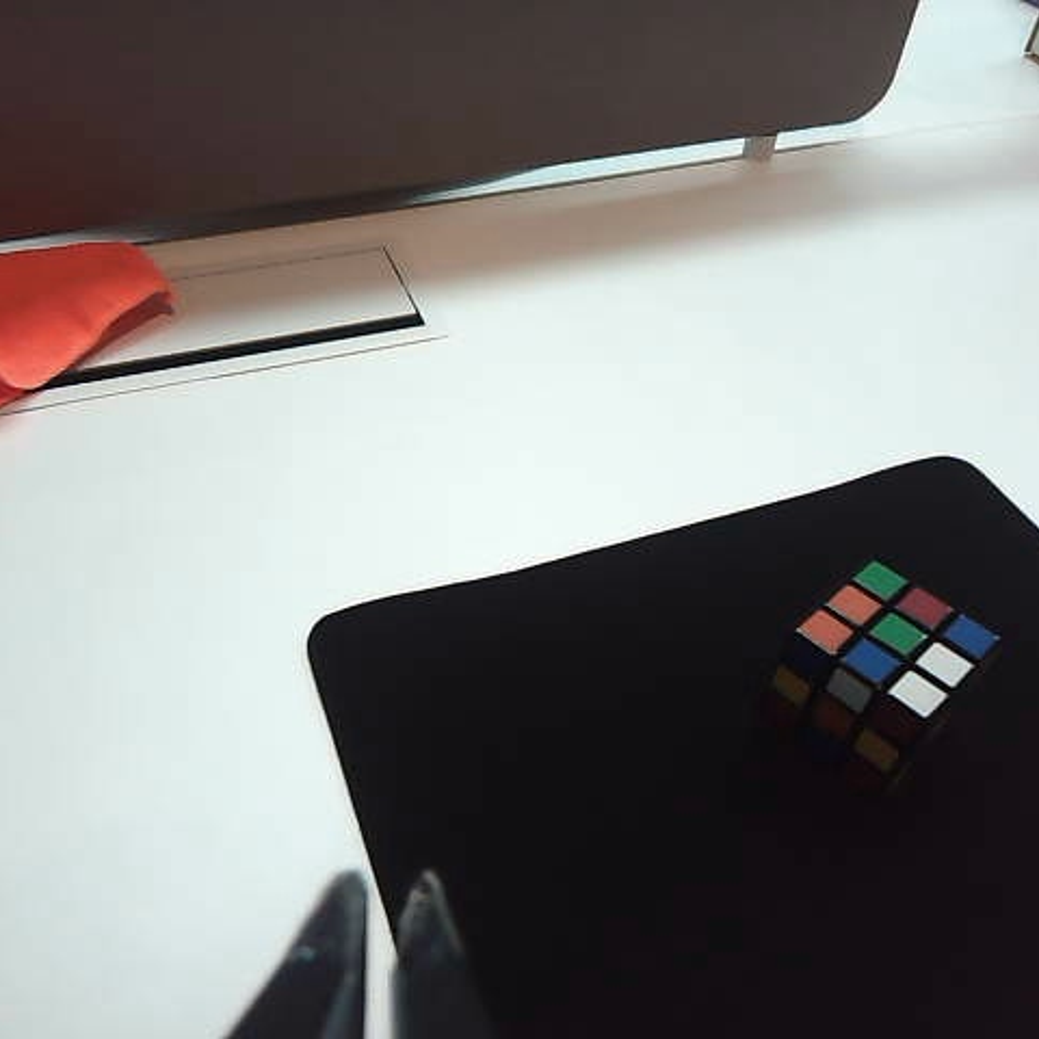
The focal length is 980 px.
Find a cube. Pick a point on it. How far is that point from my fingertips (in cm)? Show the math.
Where the fingertips would meet: at (387, 916), depth ≈ 9.5 cm
Cube: at (877, 665), depth ≈ 36.2 cm
Ahead = object depth - fingertip depth = 36.2 - 9.5 = 26.7 cm
Right of the fingertips ≈ 15.4 cm
Down from the fingertips ≈ 1.5 cm
Distance = √(ahead² + right² + down²) = √(26.7² + 15.4² + 1.5²) = 30.9 cm
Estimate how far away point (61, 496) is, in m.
0.494
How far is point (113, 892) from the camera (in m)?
0.357
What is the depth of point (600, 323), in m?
0.613
